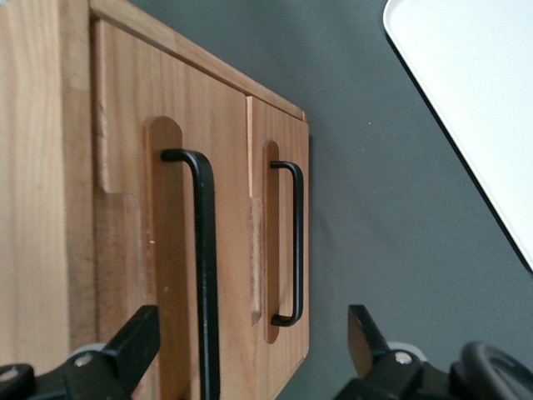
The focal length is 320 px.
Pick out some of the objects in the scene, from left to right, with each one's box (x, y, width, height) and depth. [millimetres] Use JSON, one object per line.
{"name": "wooden cabinet", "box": [0, 0, 309, 399], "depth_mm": 162}
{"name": "white rectangular panel", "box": [384, 0, 149, 268], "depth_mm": 352}

